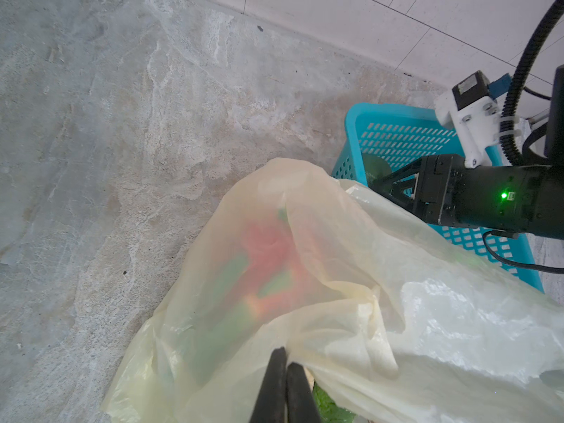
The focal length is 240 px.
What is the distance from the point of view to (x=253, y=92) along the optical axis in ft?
1.158

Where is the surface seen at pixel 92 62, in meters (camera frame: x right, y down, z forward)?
(-0.228, -0.168, 0.292)

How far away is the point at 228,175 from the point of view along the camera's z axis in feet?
1.014

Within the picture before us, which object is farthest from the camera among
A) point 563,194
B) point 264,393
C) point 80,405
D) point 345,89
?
point 345,89

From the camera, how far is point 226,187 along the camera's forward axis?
0.998ft

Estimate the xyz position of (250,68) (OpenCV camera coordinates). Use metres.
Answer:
(-0.047, -0.201, 0.363)

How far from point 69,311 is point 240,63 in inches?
13.97

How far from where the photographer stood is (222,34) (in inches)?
14.22

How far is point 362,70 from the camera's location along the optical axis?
44.1 cm

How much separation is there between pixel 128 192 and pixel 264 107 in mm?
209

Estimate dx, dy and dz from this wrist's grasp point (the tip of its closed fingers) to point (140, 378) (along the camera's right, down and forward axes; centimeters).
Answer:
(-13.6, 9.5, 12.7)

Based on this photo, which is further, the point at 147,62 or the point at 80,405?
the point at 147,62

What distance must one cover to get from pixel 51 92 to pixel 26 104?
2.6 cm

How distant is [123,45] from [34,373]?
1.147 feet

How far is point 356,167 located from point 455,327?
185mm

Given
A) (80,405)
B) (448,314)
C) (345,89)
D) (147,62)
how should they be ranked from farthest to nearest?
1. (345,89)
2. (147,62)
3. (80,405)
4. (448,314)

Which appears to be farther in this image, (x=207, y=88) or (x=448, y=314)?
(x=207, y=88)

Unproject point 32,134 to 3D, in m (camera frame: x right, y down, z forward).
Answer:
(-0.263, -0.076, 0.254)

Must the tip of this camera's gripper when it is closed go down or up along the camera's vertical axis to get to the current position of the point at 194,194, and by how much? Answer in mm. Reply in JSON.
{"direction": "up", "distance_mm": 73}

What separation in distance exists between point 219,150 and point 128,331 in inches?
8.52

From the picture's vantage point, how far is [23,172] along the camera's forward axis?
0.799 feet

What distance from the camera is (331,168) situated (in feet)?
1.196

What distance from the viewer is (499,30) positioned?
0.422m

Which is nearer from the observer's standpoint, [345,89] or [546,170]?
[546,170]

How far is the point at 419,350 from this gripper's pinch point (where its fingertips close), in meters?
0.069

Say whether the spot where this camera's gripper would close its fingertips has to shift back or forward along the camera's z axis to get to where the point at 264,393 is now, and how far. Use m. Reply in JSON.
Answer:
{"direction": "back", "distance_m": 0.027}

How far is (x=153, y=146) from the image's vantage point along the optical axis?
11.39 inches
